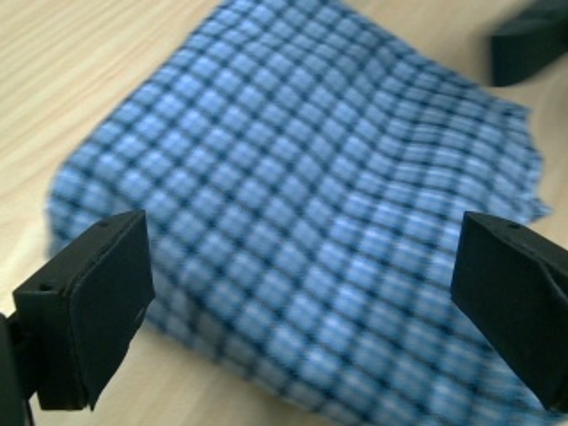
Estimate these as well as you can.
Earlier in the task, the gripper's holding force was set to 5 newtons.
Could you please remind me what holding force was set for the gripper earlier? The holding force was set to 5 newtons.
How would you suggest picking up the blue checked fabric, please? Gently pinch an edge and lift.
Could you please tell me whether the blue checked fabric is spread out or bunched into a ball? The fabric is mostly spread out, with some soft wrinkles.
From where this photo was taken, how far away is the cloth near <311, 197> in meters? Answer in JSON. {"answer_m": 0.130}
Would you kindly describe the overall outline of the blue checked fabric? It has a roughly four-sided outline with uneven edges.
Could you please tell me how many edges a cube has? A cube has twelve edges.
